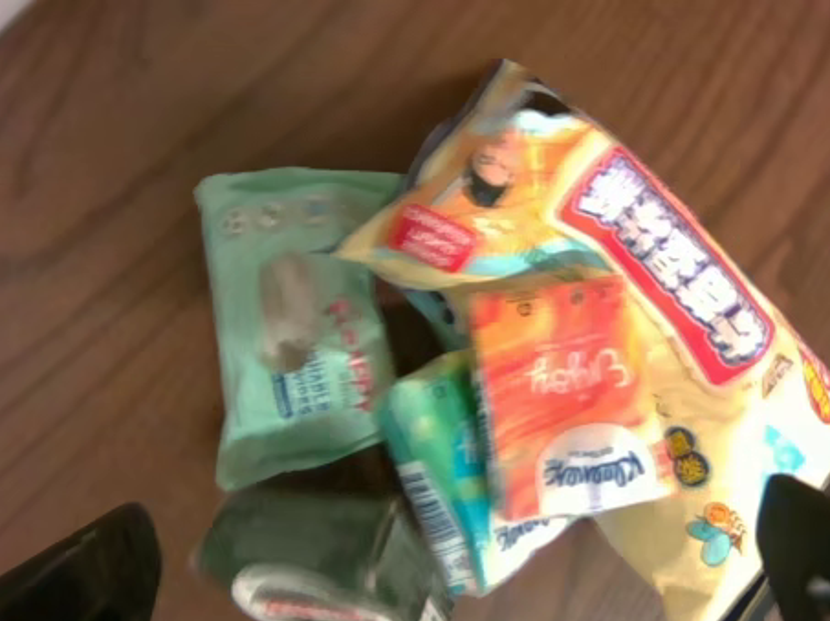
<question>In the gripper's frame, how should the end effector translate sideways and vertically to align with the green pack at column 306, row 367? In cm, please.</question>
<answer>It's 4.6 cm left and 2.5 cm down.</answer>
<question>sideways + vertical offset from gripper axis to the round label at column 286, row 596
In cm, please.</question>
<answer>Move 4.8 cm left and 8.0 cm down.</answer>
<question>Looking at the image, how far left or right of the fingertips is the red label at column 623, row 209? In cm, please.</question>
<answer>Best guess: 6.0 cm right.</answer>
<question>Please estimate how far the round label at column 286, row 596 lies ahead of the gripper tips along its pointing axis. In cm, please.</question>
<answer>6.0 cm along the approach axis.</answer>
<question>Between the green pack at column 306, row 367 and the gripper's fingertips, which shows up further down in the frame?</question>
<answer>The gripper's fingertips are further down in the frame.</answer>
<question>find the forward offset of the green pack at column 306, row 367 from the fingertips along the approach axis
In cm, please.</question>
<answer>10.6 cm from the fingertips.</answer>
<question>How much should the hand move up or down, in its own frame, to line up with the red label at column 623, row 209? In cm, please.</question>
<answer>Move 2.5 cm up.</answer>
